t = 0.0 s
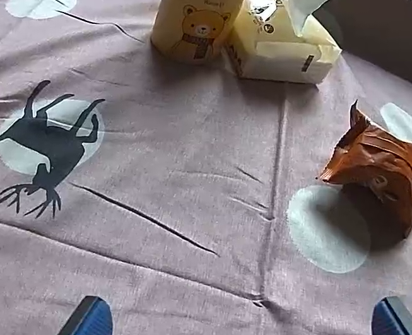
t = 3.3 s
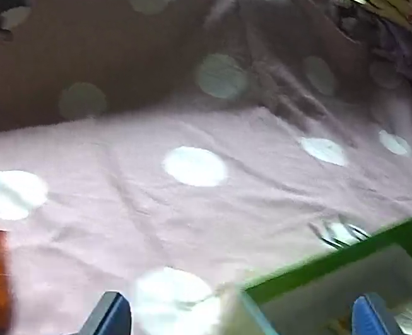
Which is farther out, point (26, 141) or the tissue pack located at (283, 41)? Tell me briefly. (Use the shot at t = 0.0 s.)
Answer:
the tissue pack located at (283, 41)
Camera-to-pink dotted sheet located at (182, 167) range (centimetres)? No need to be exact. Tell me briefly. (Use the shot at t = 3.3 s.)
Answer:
Looks like 43 cm.
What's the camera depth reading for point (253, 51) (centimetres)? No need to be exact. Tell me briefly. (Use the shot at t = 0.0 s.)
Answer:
Roughly 32 cm.
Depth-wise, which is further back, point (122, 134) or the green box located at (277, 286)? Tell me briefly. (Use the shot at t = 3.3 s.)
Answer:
Point (122, 134), by depth.
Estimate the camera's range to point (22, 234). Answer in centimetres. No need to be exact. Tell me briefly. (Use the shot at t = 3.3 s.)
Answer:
31 cm.
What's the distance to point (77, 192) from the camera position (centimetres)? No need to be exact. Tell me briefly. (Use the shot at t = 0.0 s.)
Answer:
I'd say 22 cm.
